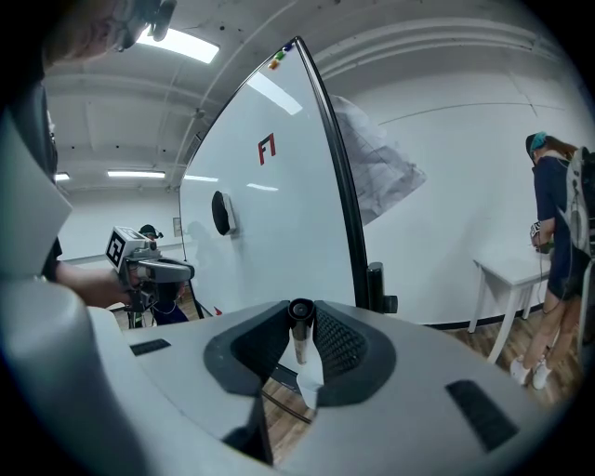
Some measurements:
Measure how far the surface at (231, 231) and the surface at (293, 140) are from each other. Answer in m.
around 0.275 meters
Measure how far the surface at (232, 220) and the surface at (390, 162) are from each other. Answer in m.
around 0.362 meters
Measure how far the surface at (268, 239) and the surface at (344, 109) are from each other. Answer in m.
around 0.280 meters
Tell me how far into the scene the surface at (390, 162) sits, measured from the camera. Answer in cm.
around 16.9 centimeters
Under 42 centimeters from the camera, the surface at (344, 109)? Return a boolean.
true
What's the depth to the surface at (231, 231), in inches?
around 14.2 inches
